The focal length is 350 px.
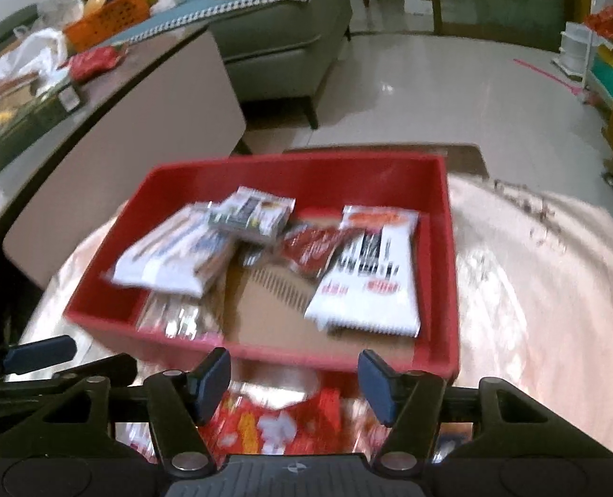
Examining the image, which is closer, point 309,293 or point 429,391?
point 429,391

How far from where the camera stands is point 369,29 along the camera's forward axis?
1.568 meters

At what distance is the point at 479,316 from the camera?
0.247m

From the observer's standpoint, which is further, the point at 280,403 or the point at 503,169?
the point at 503,169

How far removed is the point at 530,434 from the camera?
0.179 feet

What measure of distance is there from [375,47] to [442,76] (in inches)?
16.66

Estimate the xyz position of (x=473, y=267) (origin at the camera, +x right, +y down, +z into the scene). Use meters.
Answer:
(0.142, 0.014, 0.276)

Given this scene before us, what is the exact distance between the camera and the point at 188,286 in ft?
0.801

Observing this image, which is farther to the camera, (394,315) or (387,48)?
(387,48)

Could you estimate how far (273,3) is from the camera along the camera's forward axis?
0.644m

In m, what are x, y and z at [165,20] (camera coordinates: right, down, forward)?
(-0.369, -0.625, 0.748)

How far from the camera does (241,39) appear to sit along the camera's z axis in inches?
28.50

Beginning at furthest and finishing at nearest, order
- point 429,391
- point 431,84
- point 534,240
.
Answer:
point 431,84
point 534,240
point 429,391

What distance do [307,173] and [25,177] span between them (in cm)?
33.2

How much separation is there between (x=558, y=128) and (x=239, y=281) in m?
1.041

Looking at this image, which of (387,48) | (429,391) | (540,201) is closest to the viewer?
(429,391)

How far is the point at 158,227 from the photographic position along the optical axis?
317mm

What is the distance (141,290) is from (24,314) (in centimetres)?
20.8

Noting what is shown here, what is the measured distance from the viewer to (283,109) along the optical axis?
1071 mm

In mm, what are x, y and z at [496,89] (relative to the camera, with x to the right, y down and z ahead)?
(649, -554, 991)

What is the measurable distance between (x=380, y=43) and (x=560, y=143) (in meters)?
0.973

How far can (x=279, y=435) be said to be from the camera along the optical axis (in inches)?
7.81

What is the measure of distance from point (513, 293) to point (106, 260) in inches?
13.68
